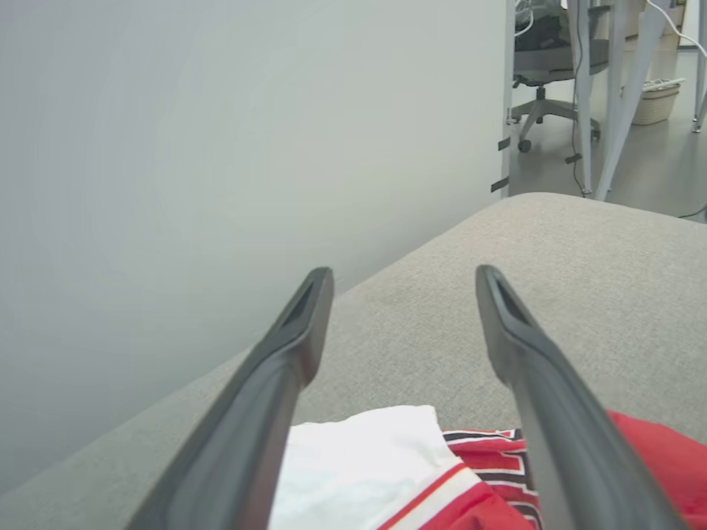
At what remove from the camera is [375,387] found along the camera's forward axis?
0.286 metres

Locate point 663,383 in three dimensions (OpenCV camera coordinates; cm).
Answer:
(23.9, 9.3, 25.2)

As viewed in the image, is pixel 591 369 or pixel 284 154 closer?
pixel 591 369

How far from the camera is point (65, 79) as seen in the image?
0.320 metres

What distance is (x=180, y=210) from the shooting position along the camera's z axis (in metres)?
0.413

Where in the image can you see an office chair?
(546, 67)

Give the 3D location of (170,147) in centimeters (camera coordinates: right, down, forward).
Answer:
(-18.8, -12.2, 38.4)

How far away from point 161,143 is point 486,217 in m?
0.438

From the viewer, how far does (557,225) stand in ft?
1.602

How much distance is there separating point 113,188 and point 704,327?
0.577m

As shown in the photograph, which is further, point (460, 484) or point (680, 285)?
point (680, 285)

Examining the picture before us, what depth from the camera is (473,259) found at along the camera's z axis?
1.424ft

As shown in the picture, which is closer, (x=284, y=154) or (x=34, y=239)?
(x=34, y=239)

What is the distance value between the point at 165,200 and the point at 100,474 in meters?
0.256

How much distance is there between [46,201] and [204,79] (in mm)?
187

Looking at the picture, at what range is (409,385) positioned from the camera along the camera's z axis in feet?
0.927

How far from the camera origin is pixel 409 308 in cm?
36.9

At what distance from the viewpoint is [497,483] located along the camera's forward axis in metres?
0.186

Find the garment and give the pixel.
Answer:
[361, 470]
